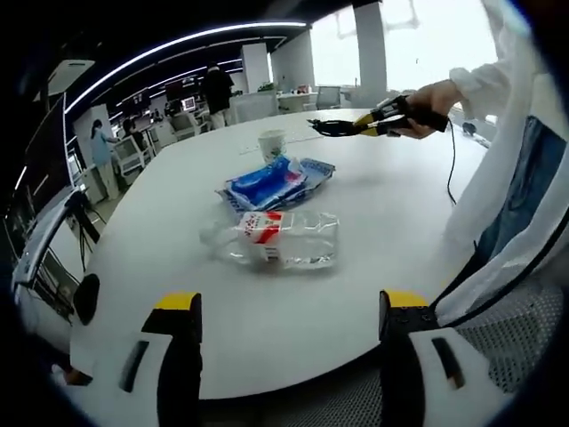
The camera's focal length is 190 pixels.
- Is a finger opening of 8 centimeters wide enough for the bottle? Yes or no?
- Yes.
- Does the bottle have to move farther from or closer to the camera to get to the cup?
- Farther.
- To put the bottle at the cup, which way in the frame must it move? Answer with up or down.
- Up.
